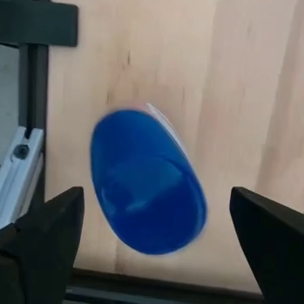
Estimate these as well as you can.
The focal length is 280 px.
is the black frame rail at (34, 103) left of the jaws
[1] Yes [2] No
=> [1]
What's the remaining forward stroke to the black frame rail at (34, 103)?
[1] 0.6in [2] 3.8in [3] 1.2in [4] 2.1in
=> [2]
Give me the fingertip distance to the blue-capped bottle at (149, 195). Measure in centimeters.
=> 0.5cm
